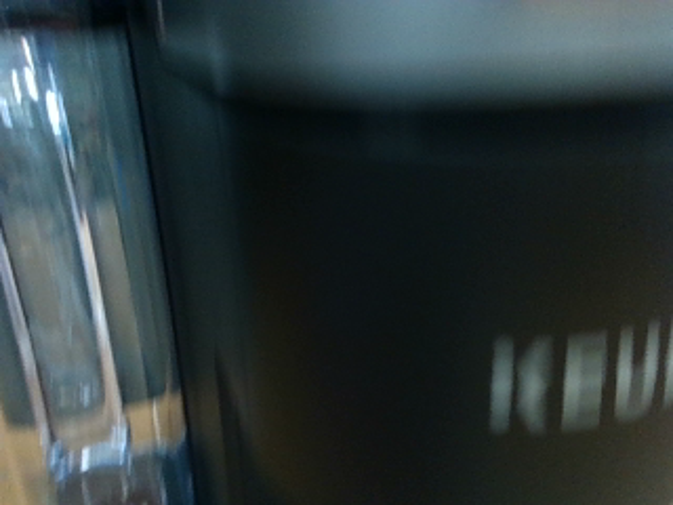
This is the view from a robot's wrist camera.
Q1. The spot at pixel (488, 150) is how far from the camera in cm?
A1. 9.3

Q2. Distance between the spot at pixel (314, 329) and the spot at pixel (510, 160) please
Measure in cm.
A2. 4.8

Q3. What's the distance from my viewpoint to the spot at pixel (314, 329) in cm?
A3. 11.9

Q4. What's the camera's distance to the spot at pixel (510, 160) in cm?
A4. 9.3

Q5. the depth at the spot at pixel (585, 142) in cm?
A5. 9.3

Q6. What's farther from the viewpoint: the spot at pixel (356, 17) or the spot at pixel (537, 468)?
A6. spot at pixel (537, 468)

Q7. How far from the spot at pixel (537, 468) is the spot at pixel (488, 150) in cm?
A7. 5.7

